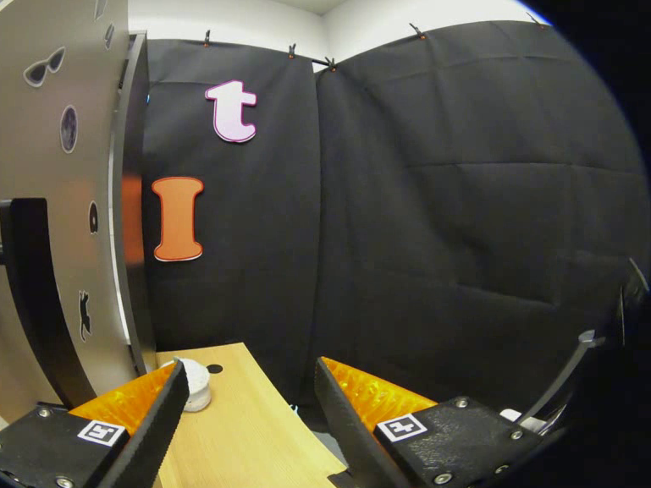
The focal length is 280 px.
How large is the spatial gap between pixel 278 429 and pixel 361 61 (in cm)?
135.8

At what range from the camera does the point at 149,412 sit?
0.236ft

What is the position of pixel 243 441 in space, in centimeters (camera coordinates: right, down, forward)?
(-13.7, 50.5, 43.4)

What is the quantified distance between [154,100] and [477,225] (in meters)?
1.013

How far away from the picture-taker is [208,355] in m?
0.777

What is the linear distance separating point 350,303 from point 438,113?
30.81 inches

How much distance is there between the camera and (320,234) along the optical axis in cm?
110.0

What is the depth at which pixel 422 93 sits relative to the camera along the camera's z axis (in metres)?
0.689

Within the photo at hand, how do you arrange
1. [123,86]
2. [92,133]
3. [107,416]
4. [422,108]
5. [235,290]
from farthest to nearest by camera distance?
[235,290]
[422,108]
[123,86]
[92,133]
[107,416]

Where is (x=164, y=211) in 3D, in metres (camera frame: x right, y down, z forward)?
(-0.474, -0.115, 0.700)

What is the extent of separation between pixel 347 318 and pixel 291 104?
3.066 feet

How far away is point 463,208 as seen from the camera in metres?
0.663

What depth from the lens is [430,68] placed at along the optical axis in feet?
2.096

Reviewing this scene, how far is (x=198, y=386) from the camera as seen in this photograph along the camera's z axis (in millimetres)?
489

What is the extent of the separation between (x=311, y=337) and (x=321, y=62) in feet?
4.544

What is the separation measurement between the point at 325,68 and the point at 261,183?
708mm

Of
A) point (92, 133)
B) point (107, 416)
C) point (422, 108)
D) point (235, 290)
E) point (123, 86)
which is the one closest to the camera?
point (107, 416)

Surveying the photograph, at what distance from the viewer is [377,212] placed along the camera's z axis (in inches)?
35.12

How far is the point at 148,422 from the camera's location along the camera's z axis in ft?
0.213

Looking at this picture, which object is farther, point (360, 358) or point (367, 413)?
point (360, 358)

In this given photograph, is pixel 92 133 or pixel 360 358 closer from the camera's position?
pixel 92 133

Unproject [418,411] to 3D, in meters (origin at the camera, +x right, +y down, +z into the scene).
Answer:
(0.041, 0.068, 0.079)

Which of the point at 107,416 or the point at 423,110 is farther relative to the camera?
the point at 423,110
